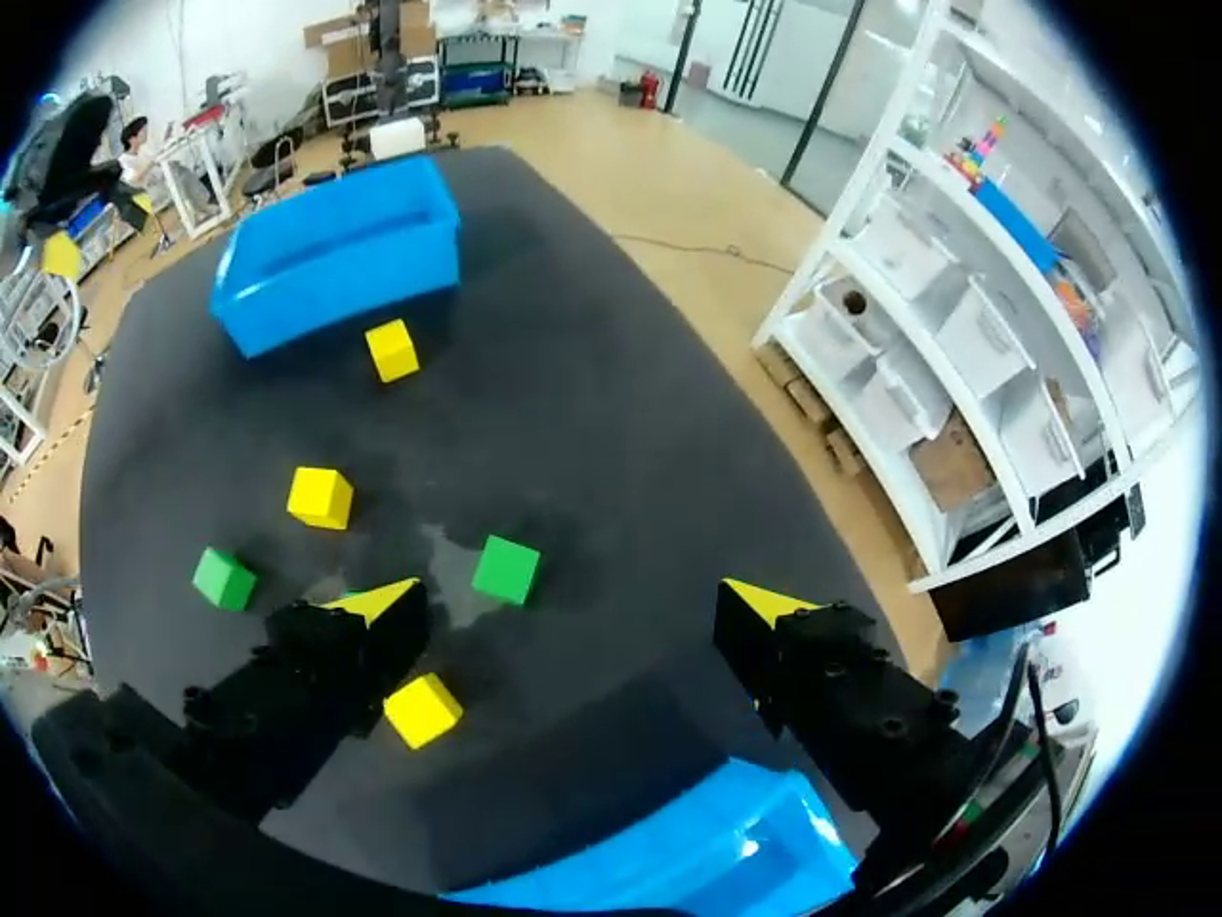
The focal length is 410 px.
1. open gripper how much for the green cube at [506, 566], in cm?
I'd put it at 3.1 centimetres.
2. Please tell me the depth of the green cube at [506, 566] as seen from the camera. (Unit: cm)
That's 20.3 centimetres.
